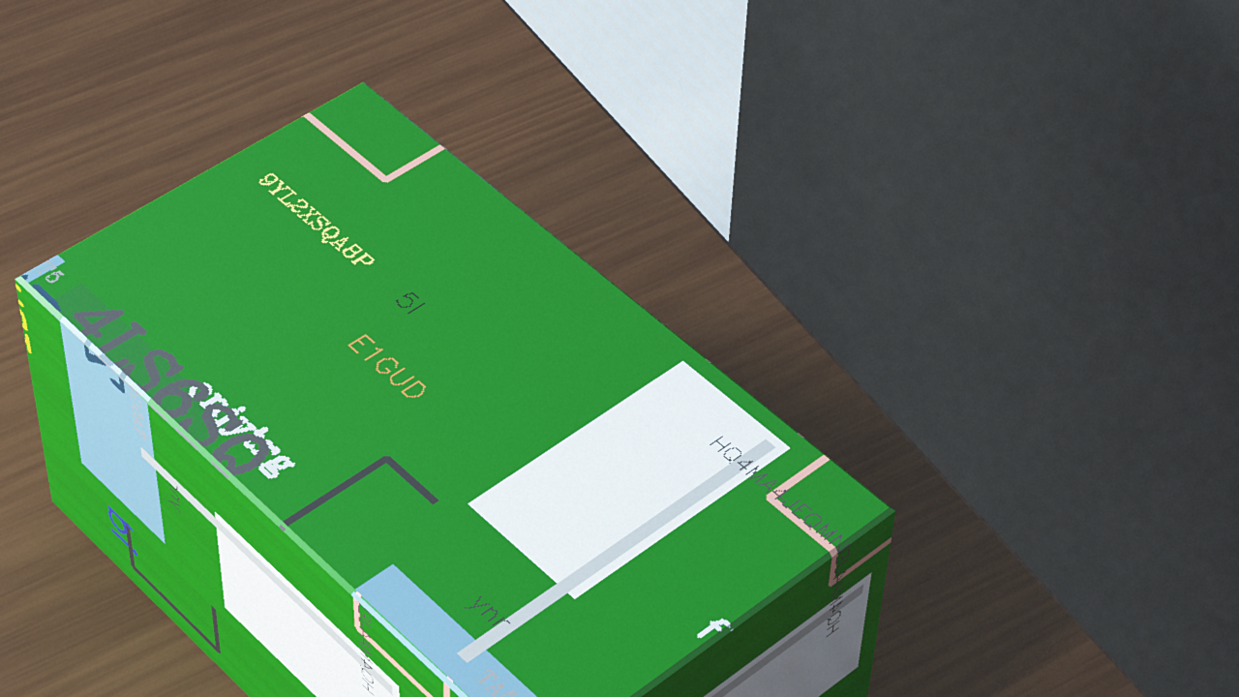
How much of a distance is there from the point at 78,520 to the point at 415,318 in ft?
0.29

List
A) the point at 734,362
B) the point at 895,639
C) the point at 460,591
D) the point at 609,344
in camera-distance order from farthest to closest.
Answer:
the point at 734,362, the point at 895,639, the point at 609,344, the point at 460,591

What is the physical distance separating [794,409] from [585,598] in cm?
12.3

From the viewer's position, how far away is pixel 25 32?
0.67 metres

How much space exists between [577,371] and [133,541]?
94 millimetres

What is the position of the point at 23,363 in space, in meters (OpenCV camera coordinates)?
(-0.119, 0.003, 0.603)

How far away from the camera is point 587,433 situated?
512 mm

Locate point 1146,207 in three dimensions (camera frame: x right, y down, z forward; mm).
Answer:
(193, -52, 1108)

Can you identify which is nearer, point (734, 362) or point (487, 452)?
point (487, 452)

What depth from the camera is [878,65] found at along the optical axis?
48.63 inches

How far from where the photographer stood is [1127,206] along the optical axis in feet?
3.67

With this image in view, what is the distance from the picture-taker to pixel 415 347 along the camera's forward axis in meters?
0.52

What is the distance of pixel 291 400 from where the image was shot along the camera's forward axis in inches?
20.27

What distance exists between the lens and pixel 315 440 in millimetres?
509

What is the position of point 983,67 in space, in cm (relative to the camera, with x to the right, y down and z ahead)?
(14.0, -10.8, 116.7)

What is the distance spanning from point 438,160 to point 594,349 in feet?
0.18

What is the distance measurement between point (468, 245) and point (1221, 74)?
55.4 centimetres

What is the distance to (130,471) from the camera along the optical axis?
1.763ft

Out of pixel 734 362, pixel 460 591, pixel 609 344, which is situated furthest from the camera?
pixel 734 362

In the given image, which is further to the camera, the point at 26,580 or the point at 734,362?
the point at 734,362

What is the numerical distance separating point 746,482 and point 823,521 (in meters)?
0.01

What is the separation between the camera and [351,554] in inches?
19.39

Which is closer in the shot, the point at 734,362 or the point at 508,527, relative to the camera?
the point at 508,527
